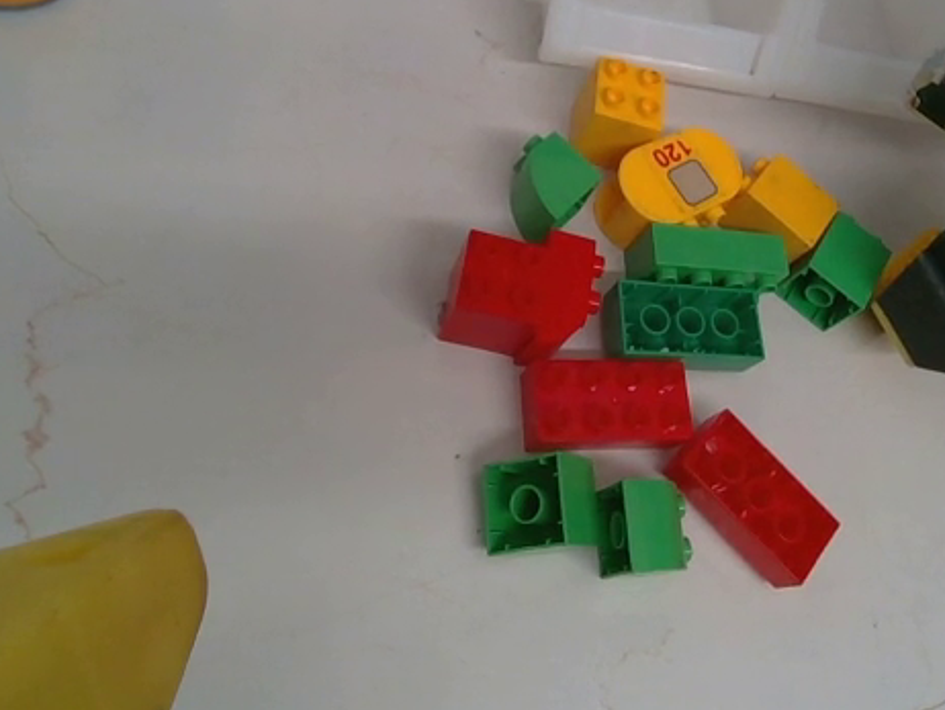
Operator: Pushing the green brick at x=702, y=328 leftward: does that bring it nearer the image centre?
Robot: Yes
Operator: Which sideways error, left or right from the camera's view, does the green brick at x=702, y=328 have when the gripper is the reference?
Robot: Right
